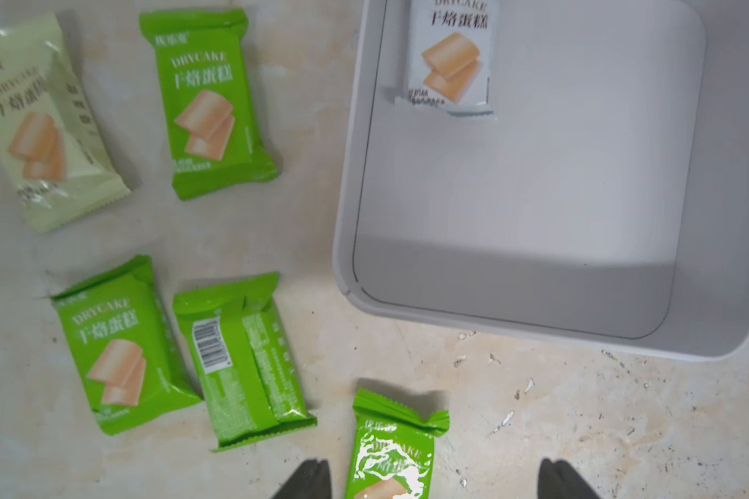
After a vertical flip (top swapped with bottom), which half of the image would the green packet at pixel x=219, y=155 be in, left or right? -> Left
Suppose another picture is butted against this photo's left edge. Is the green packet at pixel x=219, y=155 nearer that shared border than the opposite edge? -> Yes
